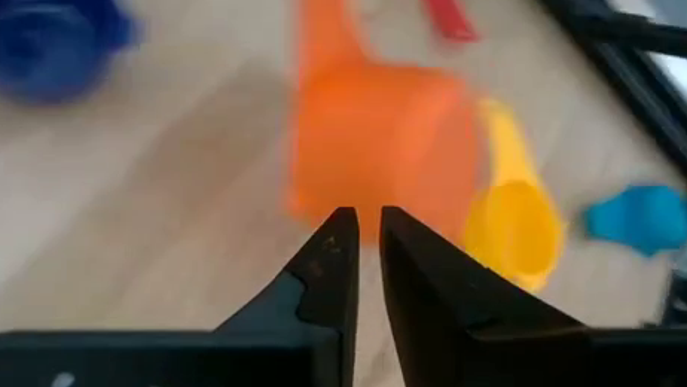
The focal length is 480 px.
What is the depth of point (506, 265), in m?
0.325
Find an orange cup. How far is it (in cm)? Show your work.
Pixel: (387, 136)
Endpoints: (299, 73), (460, 80)
Span in pixels = sqrt((460 - 299)^2 + (80 - 73)^2) = 161 px
Real span: about 6.2 cm
Distance = focal length * real span / span in pixels = 480 * 6.2 / 161 = 18.5 cm
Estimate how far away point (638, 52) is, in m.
0.501
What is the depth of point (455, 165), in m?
0.199
